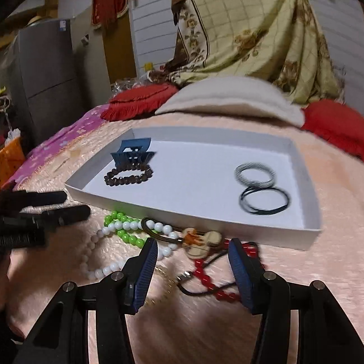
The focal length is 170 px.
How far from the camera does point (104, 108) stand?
2.682 feet

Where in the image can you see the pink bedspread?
(356, 224)

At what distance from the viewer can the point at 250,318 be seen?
0.095 metres

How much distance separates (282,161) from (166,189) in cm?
19.8

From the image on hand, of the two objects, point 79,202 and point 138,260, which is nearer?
point 138,260

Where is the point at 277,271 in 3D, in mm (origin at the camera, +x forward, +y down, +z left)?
(122, 79, -86)

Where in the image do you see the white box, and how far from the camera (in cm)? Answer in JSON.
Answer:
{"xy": [308, 238], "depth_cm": 12.1}

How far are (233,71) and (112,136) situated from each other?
2.452 feet

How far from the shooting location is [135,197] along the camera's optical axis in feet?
0.741

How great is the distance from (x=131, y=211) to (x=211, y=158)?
15.8cm

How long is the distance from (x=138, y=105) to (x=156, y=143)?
0.259 metres

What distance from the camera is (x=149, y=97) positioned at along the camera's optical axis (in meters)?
0.535

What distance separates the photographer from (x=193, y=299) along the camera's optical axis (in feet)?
0.381

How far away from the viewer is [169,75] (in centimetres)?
94.6

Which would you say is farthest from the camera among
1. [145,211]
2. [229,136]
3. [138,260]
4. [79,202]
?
[229,136]

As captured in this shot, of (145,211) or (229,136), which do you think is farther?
(229,136)

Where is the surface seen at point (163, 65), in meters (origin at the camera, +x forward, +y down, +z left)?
(1.097, -0.901, 0.153)

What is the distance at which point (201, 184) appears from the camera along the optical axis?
22.9cm

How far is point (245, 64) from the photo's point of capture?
72.4 centimetres
